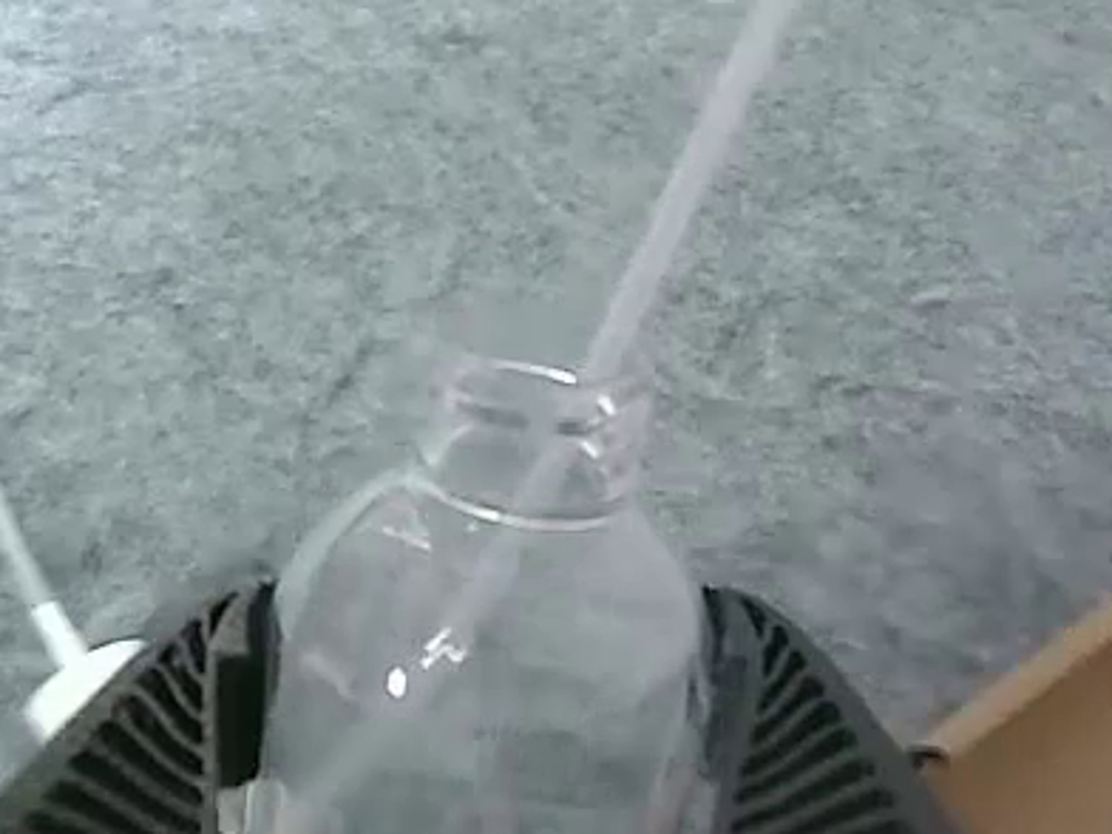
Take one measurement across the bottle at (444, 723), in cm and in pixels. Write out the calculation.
True span: about 4.3 cm
Edge pixels: (274, 709), (698, 746)
Span in pixels = sqrt((698 - 274)^2 + (746 - 709)^2) = 426 px
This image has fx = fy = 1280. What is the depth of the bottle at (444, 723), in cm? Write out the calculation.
Distance from the camera = focal length * true span / span in pixels = 1280 * 4.3 / 426 = 12.9 cm
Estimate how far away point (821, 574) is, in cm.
28.8
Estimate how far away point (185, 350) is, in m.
0.295
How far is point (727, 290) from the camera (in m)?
0.330
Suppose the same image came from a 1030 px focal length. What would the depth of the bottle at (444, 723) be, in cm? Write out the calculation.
Distance from the camera = focal length * true span / span in pixels = 1030 * 4.3 / 426 = 10.4 cm
